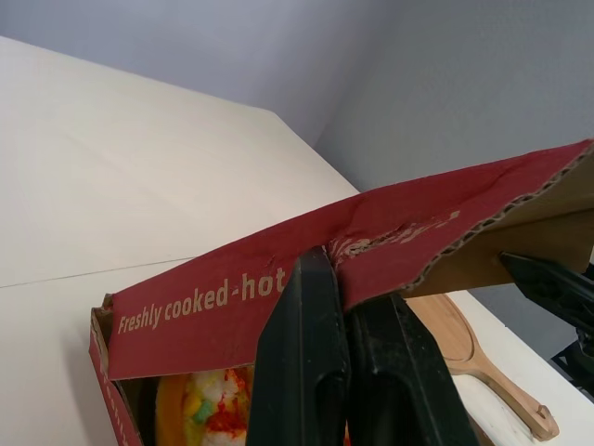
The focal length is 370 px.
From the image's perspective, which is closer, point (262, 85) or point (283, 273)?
point (283, 273)

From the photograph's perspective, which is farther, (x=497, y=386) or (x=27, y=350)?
(x=497, y=386)

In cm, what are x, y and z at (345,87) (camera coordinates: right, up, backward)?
(11.0, 32.6, -87.8)

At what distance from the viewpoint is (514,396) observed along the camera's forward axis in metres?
0.40

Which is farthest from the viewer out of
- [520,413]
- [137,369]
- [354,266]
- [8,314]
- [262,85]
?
[262,85]

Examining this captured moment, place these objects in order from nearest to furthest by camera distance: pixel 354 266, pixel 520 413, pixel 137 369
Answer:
pixel 354 266 → pixel 137 369 → pixel 520 413

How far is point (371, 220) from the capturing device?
94 millimetres

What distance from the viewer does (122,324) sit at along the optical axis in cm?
17.8

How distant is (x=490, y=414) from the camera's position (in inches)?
14.57

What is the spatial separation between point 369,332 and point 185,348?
8.8cm

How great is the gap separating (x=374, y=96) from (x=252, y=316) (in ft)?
2.68

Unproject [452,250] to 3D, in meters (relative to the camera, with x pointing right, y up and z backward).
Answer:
(0.028, -0.005, -0.068)

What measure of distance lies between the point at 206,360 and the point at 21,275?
0.17 meters

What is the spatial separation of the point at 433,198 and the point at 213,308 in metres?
0.08

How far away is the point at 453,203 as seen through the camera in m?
0.08

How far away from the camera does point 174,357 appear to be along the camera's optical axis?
0.13 meters

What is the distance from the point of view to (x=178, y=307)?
0.461 feet

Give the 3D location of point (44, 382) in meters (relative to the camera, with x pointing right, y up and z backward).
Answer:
(-0.124, -0.077, -0.175)

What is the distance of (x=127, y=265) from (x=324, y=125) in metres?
0.74

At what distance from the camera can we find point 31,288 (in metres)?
0.21

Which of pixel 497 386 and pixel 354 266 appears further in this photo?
pixel 497 386

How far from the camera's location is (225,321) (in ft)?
0.39

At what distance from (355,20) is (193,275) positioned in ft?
2.84
